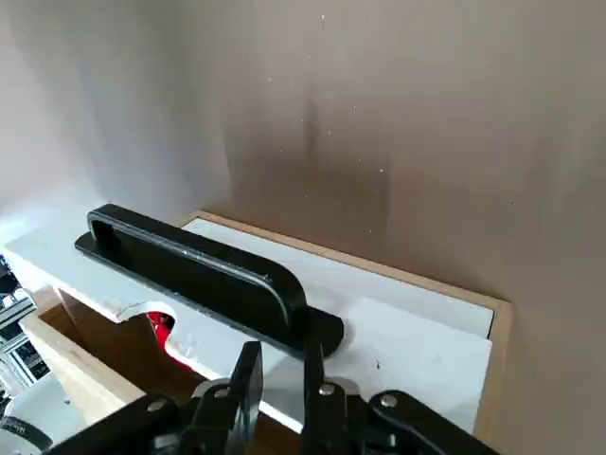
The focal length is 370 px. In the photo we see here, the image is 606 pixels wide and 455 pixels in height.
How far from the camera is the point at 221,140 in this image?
366mm

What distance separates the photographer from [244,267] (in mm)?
184

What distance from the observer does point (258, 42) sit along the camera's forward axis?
290 mm

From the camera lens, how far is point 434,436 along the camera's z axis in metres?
0.089

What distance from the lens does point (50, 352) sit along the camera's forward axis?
282 millimetres

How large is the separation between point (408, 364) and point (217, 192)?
0.971ft

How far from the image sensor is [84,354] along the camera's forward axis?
267 millimetres

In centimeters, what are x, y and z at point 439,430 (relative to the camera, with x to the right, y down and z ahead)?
(3.4, 5.0, 9.1)

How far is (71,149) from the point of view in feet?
1.779

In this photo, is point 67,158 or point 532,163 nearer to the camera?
point 532,163

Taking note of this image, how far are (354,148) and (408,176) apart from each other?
4.8 cm

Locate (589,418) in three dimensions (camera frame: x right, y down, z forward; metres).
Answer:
(0.231, 0.153, 0.296)

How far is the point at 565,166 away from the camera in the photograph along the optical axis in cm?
22.0

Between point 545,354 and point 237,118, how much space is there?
1.081 feet

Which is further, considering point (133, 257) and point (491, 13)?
point (133, 257)

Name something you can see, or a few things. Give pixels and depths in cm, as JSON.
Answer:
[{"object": "black handle", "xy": [204, 276], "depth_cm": 21.7}, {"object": "car", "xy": [158, 329], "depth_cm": 25.5}]

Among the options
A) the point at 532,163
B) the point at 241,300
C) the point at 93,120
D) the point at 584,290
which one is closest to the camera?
the point at 241,300

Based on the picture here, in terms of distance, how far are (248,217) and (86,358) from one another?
0.652 ft
